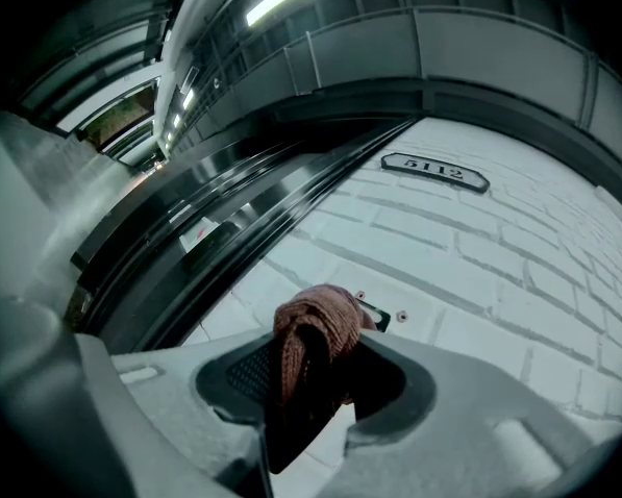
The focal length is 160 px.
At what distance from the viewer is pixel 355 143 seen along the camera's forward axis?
41.0cm

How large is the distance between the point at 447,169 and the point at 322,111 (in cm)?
191.4

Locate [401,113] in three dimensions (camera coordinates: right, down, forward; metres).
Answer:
(0.841, -1.286, 1.071)

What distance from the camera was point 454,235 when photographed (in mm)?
176

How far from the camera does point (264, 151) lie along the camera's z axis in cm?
121.5

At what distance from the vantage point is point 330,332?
7.0 cm

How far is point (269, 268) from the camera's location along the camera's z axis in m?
0.22

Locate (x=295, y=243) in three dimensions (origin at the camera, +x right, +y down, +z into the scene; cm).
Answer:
(-2.4, -0.9, 24.0)

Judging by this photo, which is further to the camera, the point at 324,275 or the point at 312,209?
the point at 312,209

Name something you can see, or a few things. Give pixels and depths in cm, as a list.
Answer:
- cloth [314, 331]: 7.1 cm

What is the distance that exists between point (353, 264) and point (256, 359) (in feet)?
0.51

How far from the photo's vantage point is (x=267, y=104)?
1.72 m

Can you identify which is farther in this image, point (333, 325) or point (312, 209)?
point (312, 209)

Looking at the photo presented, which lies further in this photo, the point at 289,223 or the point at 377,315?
the point at 289,223

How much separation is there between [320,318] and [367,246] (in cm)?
15.6

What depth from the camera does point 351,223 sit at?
24.1 cm

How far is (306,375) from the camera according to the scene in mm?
71

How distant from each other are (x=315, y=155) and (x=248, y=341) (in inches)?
51.51
